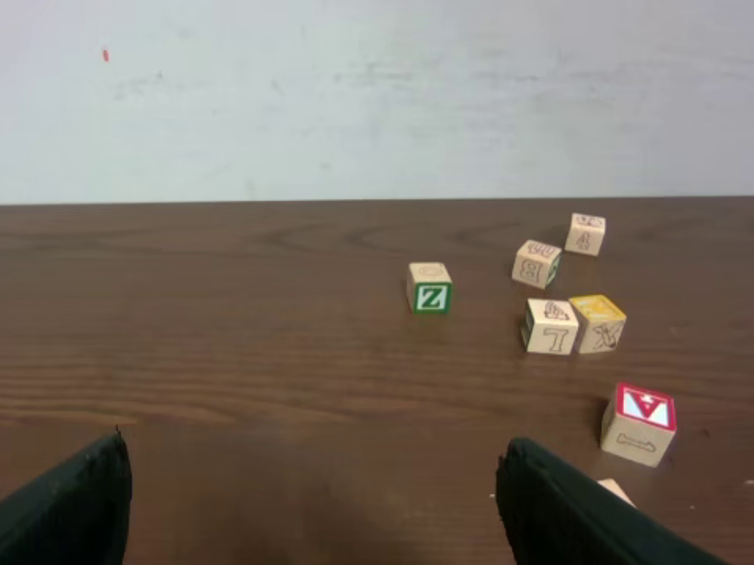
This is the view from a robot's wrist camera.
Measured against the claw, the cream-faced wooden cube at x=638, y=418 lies right.
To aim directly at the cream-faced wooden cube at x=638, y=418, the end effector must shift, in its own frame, down.
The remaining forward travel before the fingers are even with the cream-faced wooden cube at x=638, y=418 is 14.7 cm.
